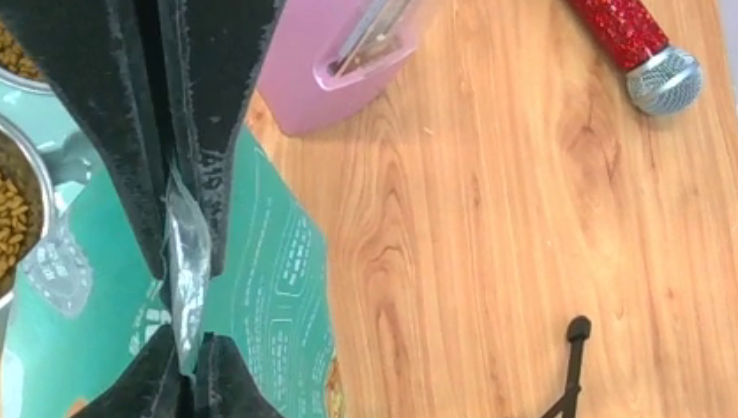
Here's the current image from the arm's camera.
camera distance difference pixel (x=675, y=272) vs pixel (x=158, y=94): 54.1 cm
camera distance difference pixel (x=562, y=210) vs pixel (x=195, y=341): 49.5 cm
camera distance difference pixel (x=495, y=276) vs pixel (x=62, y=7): 49.3 cm
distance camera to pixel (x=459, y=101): 59.7 cm
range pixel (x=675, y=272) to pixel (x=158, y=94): 60.7 cm
